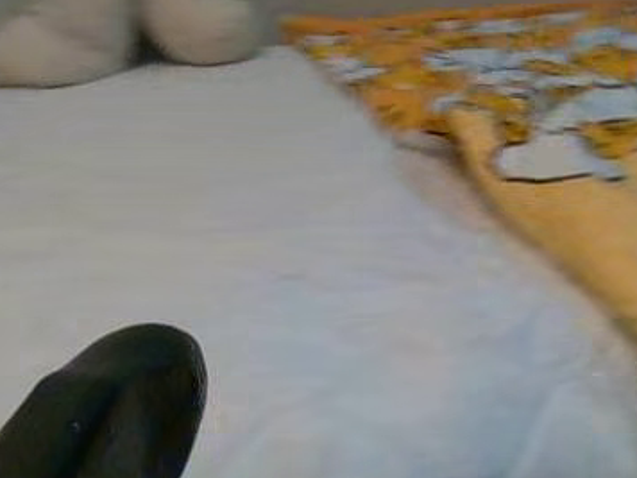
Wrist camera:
More than 1 m between the camera and pixel (614, 226)? True or false?
=> False
Say the depth of pixel (627, 358). (Unit: meters) Tell me briefly.
=> Looks like 0.474 m.
Can you measure pixel (382, 113) to pixel (623, 70), in meters? Tell me briefly.
=> Close to 0.403 m.
i need the depth for pixel (235, 129)
(Unit: meters) Tell me briefly.
=> Close to 0.970 m.
Which one is deeper in the image, pixel (256, 349) or pixel (623, 70)? Tell me briefly.
=> The farther one is pixel (623, 70).
Estimate the distance from the camera to pixel (382, 113). (Unit: meters) Tell me briefly.
=> That's 0.961 m.
